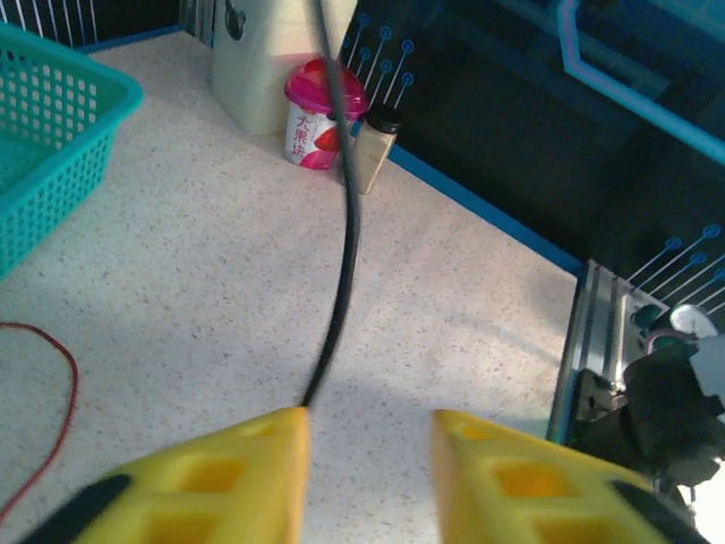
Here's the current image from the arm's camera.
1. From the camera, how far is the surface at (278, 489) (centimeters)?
6.8 centimeters
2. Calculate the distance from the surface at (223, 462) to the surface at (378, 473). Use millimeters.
314 millimeters
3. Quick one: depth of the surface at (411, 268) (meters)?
0.517 meters
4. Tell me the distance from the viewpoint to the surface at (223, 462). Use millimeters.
71 millimeters
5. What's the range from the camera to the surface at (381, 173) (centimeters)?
61.6 centimeters
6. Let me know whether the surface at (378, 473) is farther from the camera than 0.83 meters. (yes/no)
no
